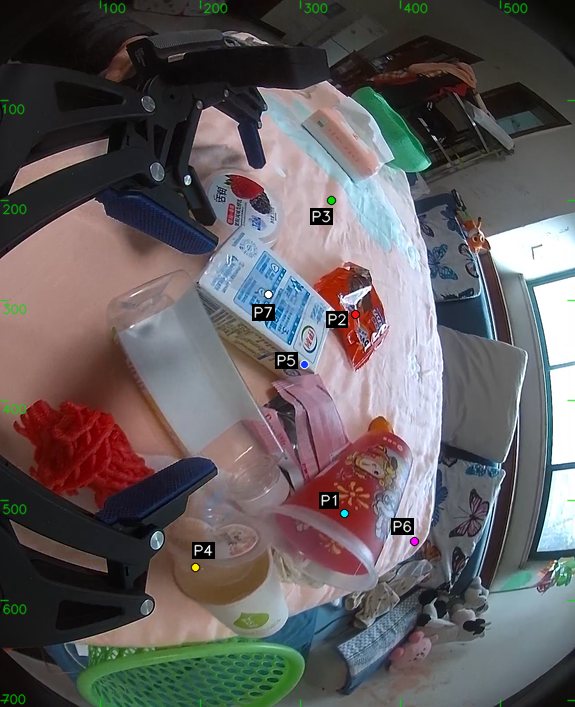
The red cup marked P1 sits 5.2 inches from the camera.
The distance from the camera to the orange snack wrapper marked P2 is 11.3 inches.
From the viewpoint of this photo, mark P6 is 13.9 inches away.
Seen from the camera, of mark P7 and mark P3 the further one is mark P3.
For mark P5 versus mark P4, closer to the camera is mark P4.
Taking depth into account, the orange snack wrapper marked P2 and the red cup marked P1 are 8.2 inches apart.
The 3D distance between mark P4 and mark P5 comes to 6.0 inches.
